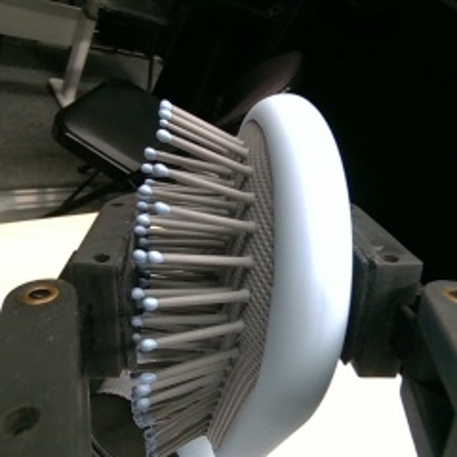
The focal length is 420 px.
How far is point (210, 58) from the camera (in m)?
1.36
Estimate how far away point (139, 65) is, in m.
2.29
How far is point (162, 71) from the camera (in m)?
1.46
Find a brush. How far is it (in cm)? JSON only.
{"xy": [238, 294], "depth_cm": 8.6}
